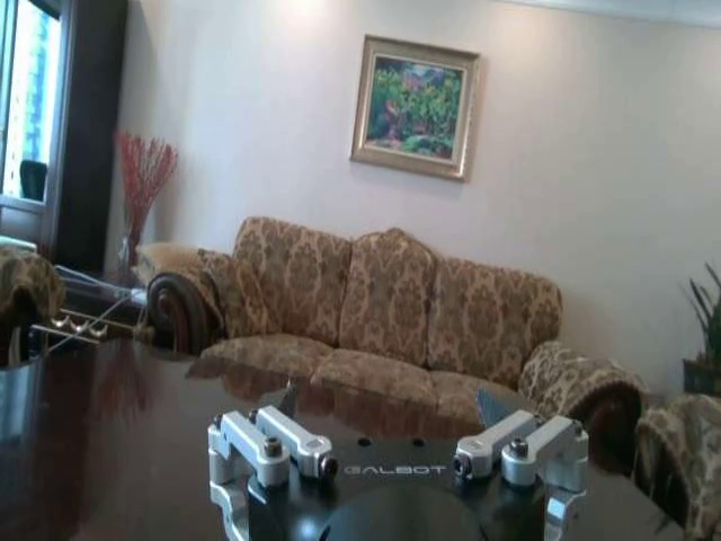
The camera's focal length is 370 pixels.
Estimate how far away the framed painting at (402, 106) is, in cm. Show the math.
Physical span: about 77.5 cm
Opposite edges: (359, 101), (472, 115)
Span in the image = sqrt((472 - 359)^2 + (115 - 101)^2) = 114 px
Depth = focal length * physical span / span in the image = 370 * 77.5 / 114 = 251.5 cm
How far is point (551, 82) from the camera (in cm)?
243.4
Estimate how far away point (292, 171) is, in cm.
262.8
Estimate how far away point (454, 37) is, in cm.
250.0
